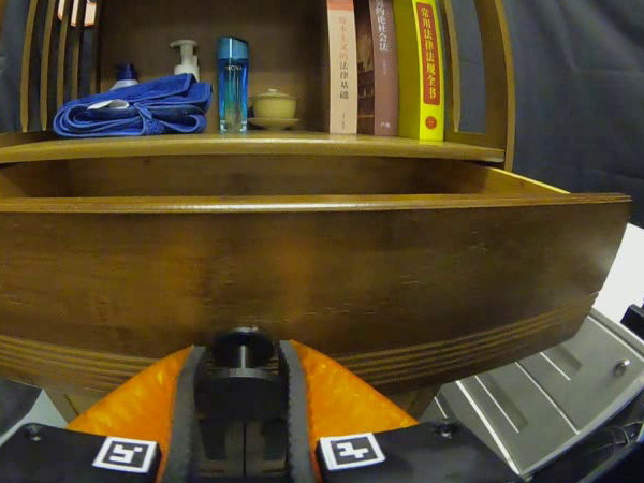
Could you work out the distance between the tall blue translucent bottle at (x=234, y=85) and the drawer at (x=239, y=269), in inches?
19.4 in
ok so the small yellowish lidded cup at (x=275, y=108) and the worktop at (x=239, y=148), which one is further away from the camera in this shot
the small yellowish lidded cup
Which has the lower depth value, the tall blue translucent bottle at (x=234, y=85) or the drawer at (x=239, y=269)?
the drawer
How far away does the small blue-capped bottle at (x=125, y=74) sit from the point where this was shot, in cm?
47.4 cm
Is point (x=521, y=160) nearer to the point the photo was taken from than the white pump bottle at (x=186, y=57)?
no
